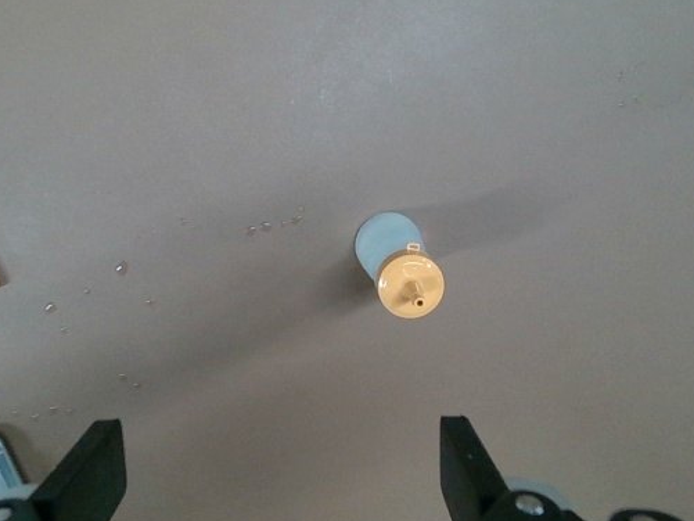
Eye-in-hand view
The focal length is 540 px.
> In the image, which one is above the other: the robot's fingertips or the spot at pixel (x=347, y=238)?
The spot at pixel (x=347, y=238) appears above the robot's fingertips in the image.
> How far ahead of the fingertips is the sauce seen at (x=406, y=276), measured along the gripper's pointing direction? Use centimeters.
26.0 centimeters forward.
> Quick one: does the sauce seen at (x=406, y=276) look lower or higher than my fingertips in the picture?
In the picture, the sauce seen at (x=406, y=276) appears higher than the fingertips.
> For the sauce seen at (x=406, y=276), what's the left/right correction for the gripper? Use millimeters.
82 millimeters to the right, approximately.
